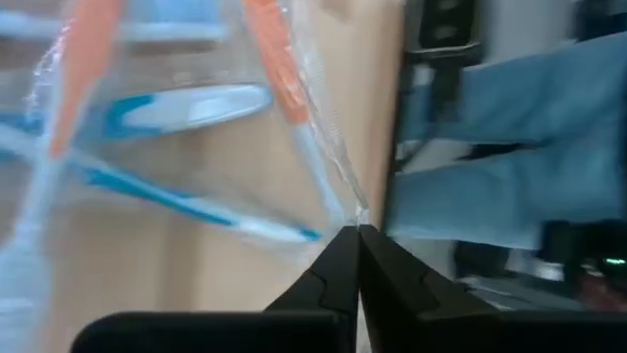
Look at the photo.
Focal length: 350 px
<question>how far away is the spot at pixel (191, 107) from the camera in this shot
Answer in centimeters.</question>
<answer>12.6</answer>
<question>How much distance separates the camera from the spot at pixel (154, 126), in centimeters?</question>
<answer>11.7</answer>
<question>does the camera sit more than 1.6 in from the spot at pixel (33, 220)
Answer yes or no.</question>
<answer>yes</answer>
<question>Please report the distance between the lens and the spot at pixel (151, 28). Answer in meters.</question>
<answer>0.116</answer>
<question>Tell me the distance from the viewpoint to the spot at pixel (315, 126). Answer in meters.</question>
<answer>0.183</answer>
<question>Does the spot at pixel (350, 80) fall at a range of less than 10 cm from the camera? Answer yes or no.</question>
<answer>no</answer>
